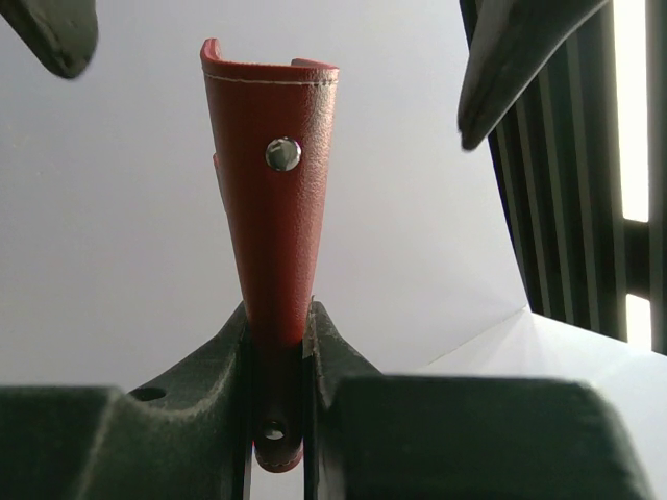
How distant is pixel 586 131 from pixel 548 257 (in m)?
0.902

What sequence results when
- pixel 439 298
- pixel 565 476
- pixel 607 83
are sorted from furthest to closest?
pixel 607 83, pixel 439 298, pixel 565 476

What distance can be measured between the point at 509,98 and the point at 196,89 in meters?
0.598

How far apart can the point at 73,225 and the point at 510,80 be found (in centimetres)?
61.6

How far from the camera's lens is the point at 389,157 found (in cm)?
77.0

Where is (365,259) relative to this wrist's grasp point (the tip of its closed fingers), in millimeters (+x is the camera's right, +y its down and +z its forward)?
(71, -2, 645)

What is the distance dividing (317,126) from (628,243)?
3183 millimetres

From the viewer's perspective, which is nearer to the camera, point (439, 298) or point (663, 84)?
point (439, 298)

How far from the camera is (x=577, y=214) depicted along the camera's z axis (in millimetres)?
2913

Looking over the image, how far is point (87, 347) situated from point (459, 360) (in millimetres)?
666

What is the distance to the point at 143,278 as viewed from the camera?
62.7 cm

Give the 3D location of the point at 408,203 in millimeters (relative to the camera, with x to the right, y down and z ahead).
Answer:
(130, -82, 809)

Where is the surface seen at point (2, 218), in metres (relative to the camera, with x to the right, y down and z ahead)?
(-0.410, -0.040, 0.530)

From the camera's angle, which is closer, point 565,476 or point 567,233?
point 565,476

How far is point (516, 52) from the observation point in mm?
73

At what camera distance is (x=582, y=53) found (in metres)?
2.549

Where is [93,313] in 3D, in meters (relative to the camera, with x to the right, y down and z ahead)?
(-0.335, 0.088, 0.605)

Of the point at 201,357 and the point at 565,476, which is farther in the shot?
the point at 201,357

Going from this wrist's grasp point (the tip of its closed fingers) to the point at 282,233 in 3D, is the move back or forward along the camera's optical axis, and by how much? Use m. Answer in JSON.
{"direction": "back", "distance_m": 0.054}

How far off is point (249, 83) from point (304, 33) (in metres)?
0.640

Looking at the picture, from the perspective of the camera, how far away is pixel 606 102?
2.550 m

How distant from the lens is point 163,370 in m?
0.671

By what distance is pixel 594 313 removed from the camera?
3081 millimetres

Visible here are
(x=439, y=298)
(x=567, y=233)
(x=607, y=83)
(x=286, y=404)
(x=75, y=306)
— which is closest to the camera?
(x=286, y=404)

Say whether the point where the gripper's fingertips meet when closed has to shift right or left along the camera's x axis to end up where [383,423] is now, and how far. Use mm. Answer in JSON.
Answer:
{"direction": "right", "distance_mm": 21}

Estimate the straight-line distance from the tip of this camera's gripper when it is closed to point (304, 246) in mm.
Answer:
54

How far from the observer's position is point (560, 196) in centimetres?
297.3
